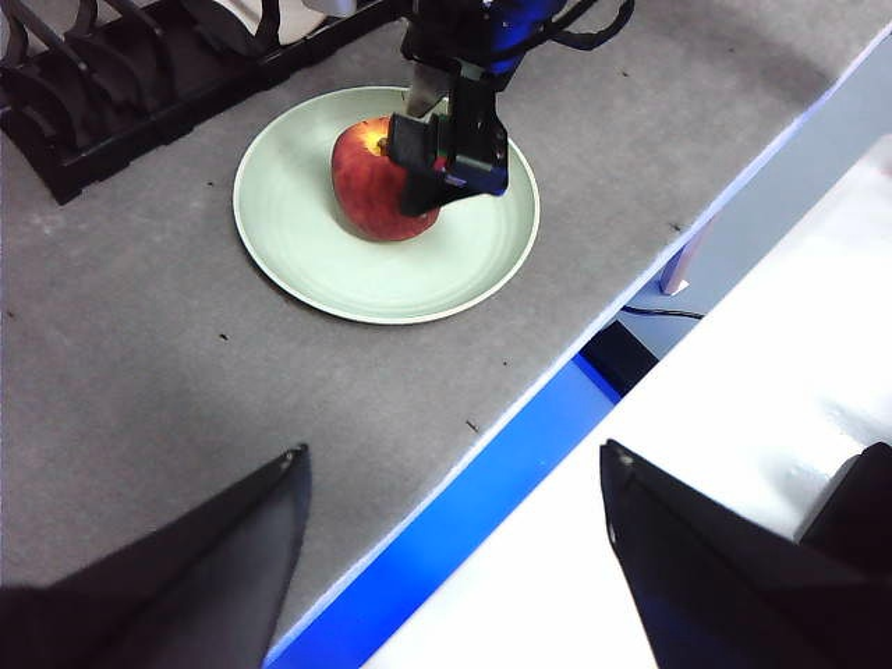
Q1. Shift the hand to face the apple at column 367, row 180: how much over and up or down?
Options: 2.1 inches right and 1.1 inches down | 2.1 inches right and 1.1 inches up | 2.1 inches left and 1.1 inches up | 2.1 inches left and 1.1 inches down
A1. 2.1 inches left and 1.1 inches up

Q2. What advance is still needed to bring the fingertips level with the green plate at column 420, row 279?
Options: 11.1 inches | 7.6 inches
A2. 11.1 inches

Q3. What's the forward offset of the apple at column 367, row 180 from the fingertips along the tool axis?
Options: 15.6 inches | 7.0 inches | 23.4 inches | 10.5 inches
A3. 10.5 inches

Q4. am I lined up on the green plate at column 420, row 279 to within 1 inch
Options: No | Yes
A4. No

